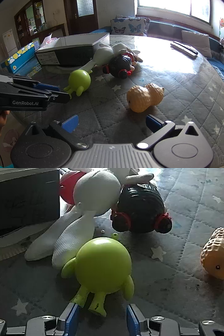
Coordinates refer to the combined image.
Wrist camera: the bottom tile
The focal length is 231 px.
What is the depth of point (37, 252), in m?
0.230
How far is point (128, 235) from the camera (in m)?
0.278
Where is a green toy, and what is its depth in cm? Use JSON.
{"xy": [101, 266], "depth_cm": 18.2}
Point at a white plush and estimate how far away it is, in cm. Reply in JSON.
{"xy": [89, 202], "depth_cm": 24.4}
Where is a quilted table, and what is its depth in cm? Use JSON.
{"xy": [209, 196], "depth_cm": 37.9}
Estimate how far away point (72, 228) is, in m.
0.227
